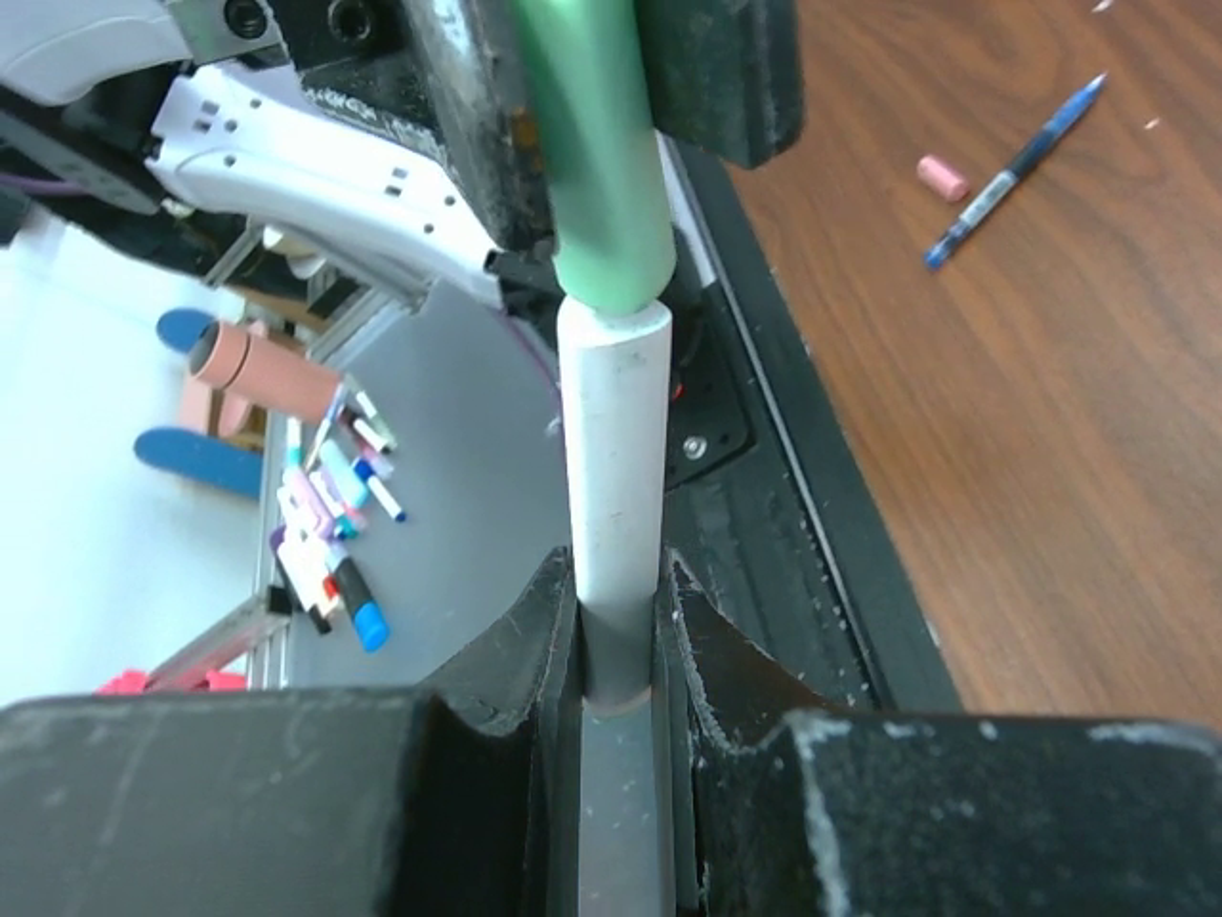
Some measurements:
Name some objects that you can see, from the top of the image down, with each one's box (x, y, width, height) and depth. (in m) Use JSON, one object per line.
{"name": "blue pen", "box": [924, 73, 182, 198], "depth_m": 0.380}
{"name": "pink pen cap", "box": [916, 155, 54, 48], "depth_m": 0.415}
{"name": "colored marker", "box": [346, 413, 45, 40], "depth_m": 0.724}
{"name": "colored marker", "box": [286, 416, 18, 50], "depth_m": 0.815}
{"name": "colored marker", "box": [319, 439, 50, 69], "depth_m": 0.733}
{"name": "colored marker", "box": [351, 458, 56, 64], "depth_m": 0.696}
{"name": "colored marker", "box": [307, 468, 54, 71], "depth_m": 0.681}
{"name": "colored marker", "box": [277, 487, 40, 46], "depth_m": 0.738}
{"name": "colored marker", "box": [269, 527, 61, 107], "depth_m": 0.697}
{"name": "colored marker", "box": [292, 535, 50, 82], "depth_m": 0.699}
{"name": "colored marker", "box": [327, 544, 63, 109], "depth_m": 0.598}

